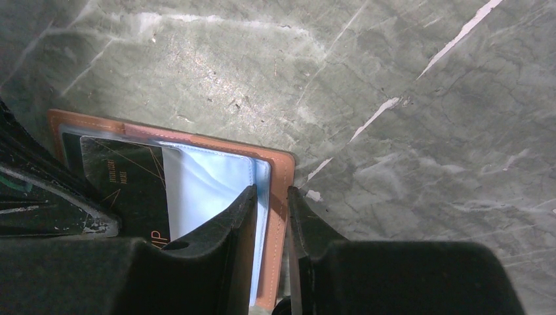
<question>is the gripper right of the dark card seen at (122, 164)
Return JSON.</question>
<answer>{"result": true}</answer>
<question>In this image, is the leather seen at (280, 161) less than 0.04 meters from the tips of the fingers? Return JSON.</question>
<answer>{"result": true}</answer>
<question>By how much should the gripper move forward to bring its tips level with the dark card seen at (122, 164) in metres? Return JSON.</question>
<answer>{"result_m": 0.021}</answer>
